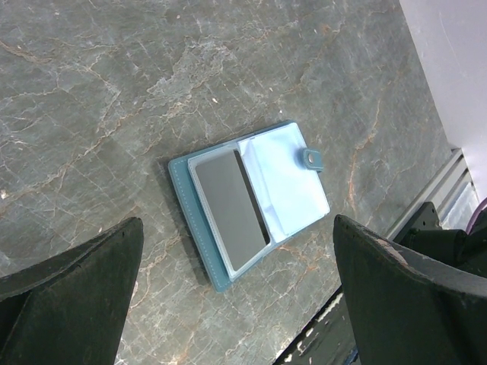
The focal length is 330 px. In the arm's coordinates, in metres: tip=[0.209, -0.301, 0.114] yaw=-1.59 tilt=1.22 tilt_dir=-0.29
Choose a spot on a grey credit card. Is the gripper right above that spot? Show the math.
Grey credit card: at (234, 211)
Going straight down, the gripper lands at: (149, 239)
Error right in the picture ≈ 0.064 m
Error up in the picture ≈ 0.024 m
Picture right, in the arm's axes = (cos(yaw), sin(yaw)) = (cos(-1.59), sin(-1.59)) = (-0.019, -1.000)
Picture up, in the arm's axes = (-sin(yaw), cos(yaw)) = (1.000, -0.019)
Move = error right × picture right + error up × picture up = 0.064 × (-0.019, -1.000) + 0.024 × (1.000, -0.019) = (0.023, -0.064) m
New position = tip + move = (0.209, -0.301) + (0.023, -0.064) = (0.232, -0.365) m
Length of the move = √(0.023² + (-0.064)²) = 0.068 m
Lined up (within 0.02 m)? 0.068 ≥ 0.02, so no
